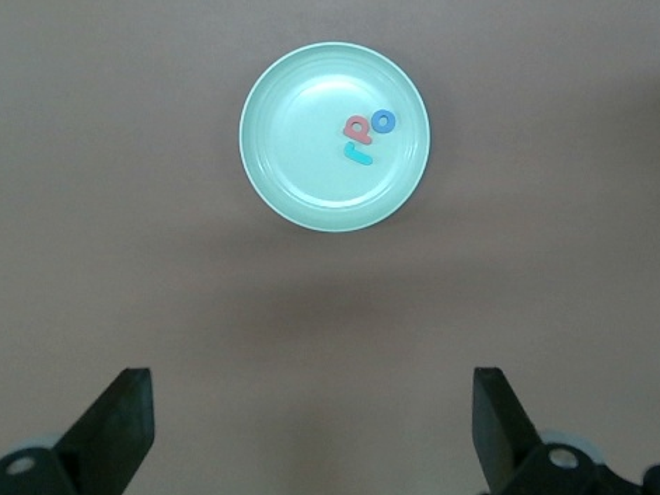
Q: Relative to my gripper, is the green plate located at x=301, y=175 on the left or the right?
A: Left
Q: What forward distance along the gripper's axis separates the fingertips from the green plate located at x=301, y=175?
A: ~43 cm
